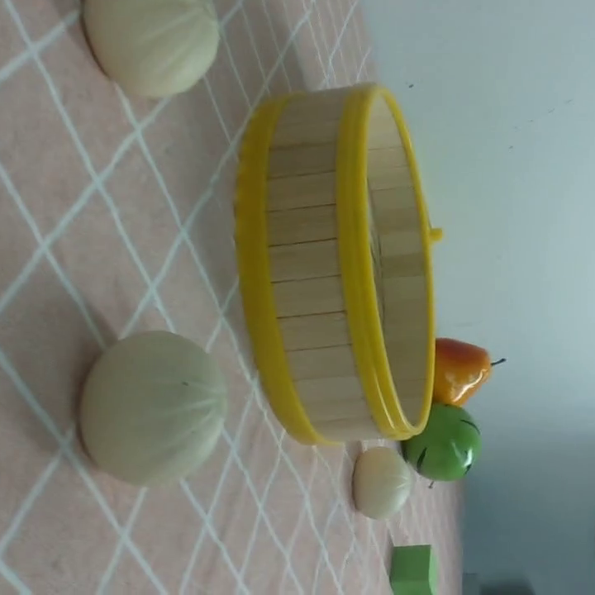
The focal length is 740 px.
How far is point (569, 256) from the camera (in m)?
0.90
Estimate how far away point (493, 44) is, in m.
0.76
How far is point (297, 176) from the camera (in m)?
0.40
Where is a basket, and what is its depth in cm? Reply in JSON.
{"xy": [338, 236], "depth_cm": 38.4}
